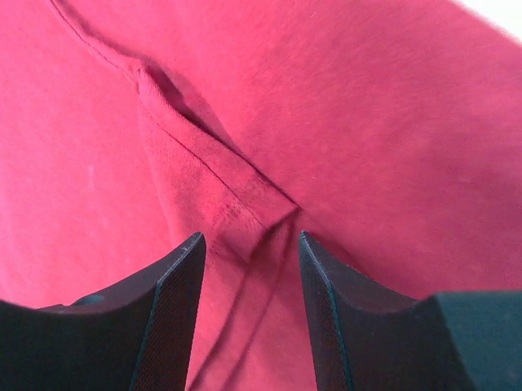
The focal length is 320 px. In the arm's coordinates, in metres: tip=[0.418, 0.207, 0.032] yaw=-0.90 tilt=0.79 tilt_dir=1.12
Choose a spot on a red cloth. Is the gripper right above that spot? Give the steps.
Red cloth: at (367, 122)
Where the gripper would land: (253, 237)
Offset right in the picture ≈ 0.049 m
Offset up in the picture ≈ 0.052 m
Picture right, in the arm's axes = (cos(yaw), sin(yaw)) = (cos(-0.90), sin(-0.90)) = (0.622, -0.783)
Picture up, in the arm's axes = (-sin(yaw), cos(yaw)) = (0.783, 0.622)
Move = offset right · picture right + offset up · picture up = 0.049 · (0.622, -0.783) + 0.052 · (0.783, 0.622) = (0.071, -0.006) m
Target = tip + move = (0.418, 0.207) + (0.071, -0.006) = (0.489, 0.201) m
Distance to move = √(0.071² + (-0.006)²) = 0.071 m
Lined up (within 0.02 m)? 0.071 ≥ 0.02, so no
